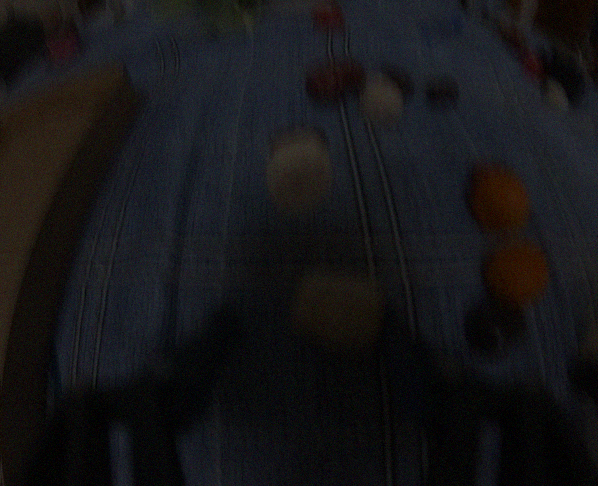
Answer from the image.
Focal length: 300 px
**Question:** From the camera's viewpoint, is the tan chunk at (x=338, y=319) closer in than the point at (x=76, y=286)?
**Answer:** yes

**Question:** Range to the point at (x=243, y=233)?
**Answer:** Maybe 0.144 metres.

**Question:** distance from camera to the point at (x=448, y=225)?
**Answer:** I'd estimate 0.144 metres.

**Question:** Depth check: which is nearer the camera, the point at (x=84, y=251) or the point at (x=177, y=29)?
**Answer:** The point at (x=84, y=251) is closer to the camera.

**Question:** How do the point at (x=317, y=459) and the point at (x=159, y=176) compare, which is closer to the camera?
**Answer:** It looks like the point at (x=317, y=459) is nearer.

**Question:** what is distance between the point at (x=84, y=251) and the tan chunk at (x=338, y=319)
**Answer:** It's about 0.144 metres.

